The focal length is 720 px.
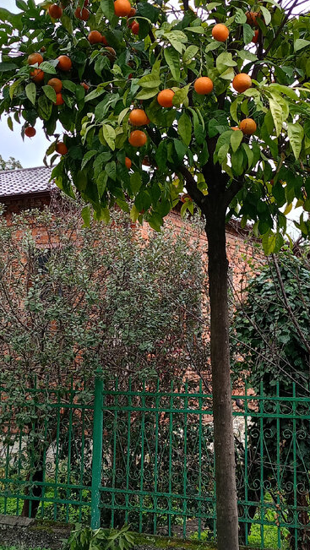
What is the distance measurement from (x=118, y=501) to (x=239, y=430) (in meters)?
1.37

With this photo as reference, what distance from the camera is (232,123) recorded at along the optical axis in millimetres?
3007

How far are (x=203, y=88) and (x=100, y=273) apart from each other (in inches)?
174

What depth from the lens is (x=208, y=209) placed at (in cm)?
340

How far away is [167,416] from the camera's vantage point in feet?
20.9

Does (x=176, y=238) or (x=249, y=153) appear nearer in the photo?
(x=249, y=153)

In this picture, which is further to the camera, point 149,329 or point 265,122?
point 149,329

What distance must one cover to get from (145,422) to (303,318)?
175 centimetres

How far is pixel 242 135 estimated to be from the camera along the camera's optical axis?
7.98ft

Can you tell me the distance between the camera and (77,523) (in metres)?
6.35

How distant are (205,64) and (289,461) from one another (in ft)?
12.9

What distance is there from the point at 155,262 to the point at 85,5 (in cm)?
383

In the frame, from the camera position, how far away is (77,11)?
305cm

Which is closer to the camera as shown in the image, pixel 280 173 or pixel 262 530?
pixel 280 173

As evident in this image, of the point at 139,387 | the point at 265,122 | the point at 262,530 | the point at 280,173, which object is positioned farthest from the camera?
the point at 139,387

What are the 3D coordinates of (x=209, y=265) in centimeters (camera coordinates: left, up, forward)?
(-27, 5, 346)

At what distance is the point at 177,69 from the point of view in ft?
8.61

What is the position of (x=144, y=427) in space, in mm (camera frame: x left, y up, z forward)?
(86, -1291, 6242)

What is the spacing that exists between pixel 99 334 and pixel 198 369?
94 centimetres

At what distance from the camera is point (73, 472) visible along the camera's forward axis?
6.93m

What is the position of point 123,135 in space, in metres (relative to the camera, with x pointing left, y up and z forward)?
(0.12, 0.53, 2.69)

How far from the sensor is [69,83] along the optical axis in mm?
2994

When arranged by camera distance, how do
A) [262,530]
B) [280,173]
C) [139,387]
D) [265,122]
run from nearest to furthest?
1. [265,122]
2. [280,173]
3. [262,530]
4. [139,387]
